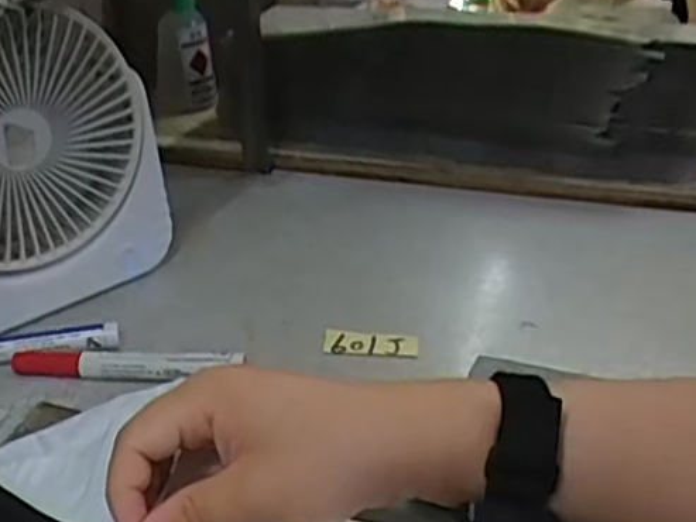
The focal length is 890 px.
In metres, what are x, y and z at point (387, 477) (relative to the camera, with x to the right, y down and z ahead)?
(0.016, 0.088, 0.365)

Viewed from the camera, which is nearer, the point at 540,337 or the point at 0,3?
the point at 0,3

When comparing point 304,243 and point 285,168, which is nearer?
point 304,243

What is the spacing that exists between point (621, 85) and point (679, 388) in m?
0.435

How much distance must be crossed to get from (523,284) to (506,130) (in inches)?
8.47

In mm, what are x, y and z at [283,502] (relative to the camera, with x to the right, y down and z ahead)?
(-26, 97, 357)

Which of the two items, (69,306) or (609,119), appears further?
(609,119)

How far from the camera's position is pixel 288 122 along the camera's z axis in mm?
813

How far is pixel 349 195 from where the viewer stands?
0.747 metres

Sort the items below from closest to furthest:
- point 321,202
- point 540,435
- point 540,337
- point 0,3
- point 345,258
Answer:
point 540,435
point 0,3
point 540,337
point 345,258
point 321,202

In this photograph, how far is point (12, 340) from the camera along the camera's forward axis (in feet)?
1.758

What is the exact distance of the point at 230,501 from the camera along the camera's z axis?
1.162 ft

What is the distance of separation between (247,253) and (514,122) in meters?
0.278

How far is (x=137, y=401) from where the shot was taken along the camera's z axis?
46.7cm

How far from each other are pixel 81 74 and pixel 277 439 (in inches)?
11.86

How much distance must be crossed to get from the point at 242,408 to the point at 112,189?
0.281 metres

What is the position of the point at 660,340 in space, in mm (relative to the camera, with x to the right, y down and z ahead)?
(189, 49, 567)

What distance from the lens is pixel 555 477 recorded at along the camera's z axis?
358mm

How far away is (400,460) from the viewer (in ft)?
1.195

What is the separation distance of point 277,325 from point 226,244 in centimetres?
11.0

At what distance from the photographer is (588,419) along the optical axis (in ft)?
1.193

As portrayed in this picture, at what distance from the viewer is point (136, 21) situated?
1.001m

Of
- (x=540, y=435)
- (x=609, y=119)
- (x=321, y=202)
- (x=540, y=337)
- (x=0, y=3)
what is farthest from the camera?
(x=609, y=119)
